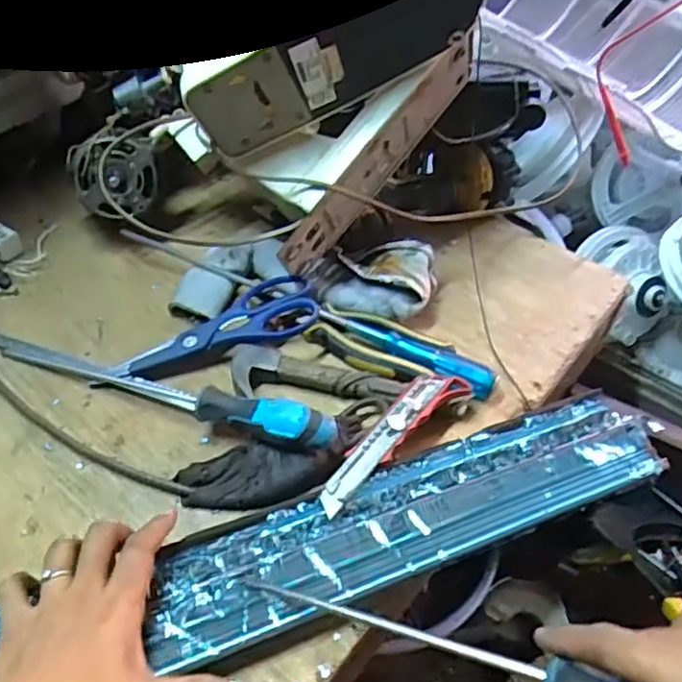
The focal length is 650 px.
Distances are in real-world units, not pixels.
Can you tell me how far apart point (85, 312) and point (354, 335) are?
25.4 centimetres

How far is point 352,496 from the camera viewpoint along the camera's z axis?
1.550ft

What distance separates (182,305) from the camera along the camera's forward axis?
1.965 ft

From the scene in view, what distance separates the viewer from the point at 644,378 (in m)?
0.780

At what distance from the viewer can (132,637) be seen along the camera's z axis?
37.1cm

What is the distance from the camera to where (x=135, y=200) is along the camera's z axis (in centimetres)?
65.1

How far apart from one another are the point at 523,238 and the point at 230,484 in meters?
0.436

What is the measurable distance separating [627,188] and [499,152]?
216 millimetres

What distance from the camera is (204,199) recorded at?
0.744 metres

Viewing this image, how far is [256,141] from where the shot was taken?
59.5 centimetres

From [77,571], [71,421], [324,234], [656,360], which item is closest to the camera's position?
[77,571]

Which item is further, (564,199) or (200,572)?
(564,199)

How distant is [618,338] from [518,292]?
0.210 metres

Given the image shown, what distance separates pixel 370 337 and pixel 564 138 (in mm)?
396

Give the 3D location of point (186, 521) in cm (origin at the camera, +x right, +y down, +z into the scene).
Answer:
(-11.3, 13.2, 47.9)

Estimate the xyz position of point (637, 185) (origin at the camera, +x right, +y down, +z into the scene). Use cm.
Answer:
(36.2, -18.9, 79.9)

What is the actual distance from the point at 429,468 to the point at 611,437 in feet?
0.511

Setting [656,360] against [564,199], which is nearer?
[656,360]

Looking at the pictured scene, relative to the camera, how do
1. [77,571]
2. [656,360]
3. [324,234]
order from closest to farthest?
[77,571]
[324,234]
[656,360]

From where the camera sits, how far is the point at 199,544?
0.442m

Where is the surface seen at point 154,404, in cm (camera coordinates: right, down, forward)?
(-15.7, 5.4, 55.0)

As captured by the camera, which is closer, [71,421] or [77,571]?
[77,571]

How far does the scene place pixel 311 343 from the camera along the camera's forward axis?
60.1 centimetres
